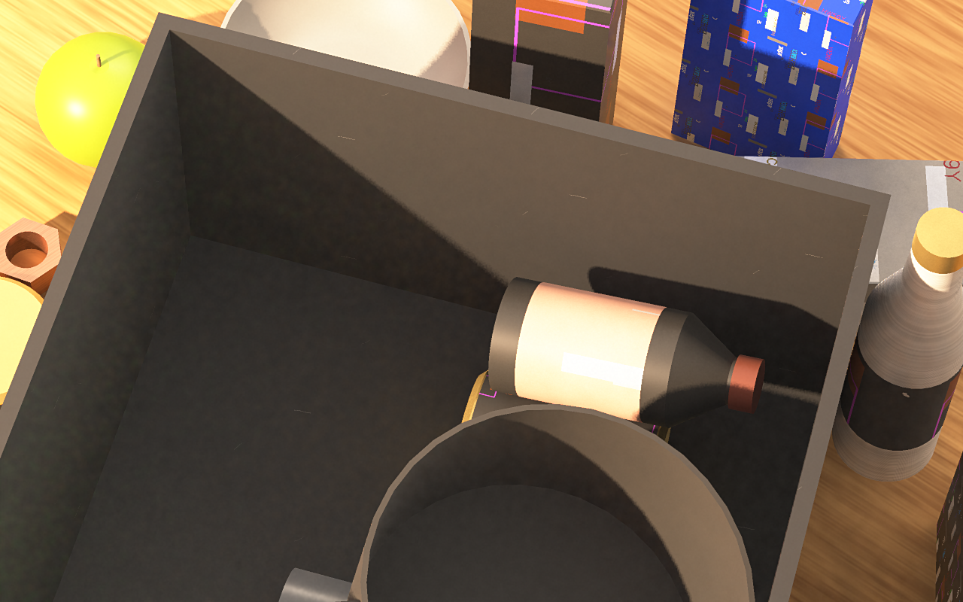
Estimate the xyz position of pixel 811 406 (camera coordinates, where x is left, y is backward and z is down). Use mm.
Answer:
(-190, -1845, 61)

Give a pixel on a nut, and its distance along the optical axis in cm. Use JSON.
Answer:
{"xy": [30, 239], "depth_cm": 187.6}

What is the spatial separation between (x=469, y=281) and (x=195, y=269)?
165 mm

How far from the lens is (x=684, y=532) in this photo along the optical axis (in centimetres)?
168.0

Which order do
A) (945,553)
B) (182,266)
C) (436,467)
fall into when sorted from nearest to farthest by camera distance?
(436,467), (945,553), (182,266)

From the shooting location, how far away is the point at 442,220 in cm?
179.3

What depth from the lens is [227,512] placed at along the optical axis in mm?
1802

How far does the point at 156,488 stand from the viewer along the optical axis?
5.932ft

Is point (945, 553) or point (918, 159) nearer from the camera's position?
point (945, 553)

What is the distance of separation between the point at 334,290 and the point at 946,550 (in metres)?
0.388

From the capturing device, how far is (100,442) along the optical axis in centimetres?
178.9

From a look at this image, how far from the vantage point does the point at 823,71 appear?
1812mm

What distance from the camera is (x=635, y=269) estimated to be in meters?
1.781

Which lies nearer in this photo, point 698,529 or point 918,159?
point 698,529

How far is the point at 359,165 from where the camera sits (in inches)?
69.56

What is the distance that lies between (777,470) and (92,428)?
0.389 m

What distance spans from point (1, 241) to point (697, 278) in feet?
1.347

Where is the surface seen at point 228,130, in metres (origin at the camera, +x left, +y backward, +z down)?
(0.140, -1.773, -0.095)
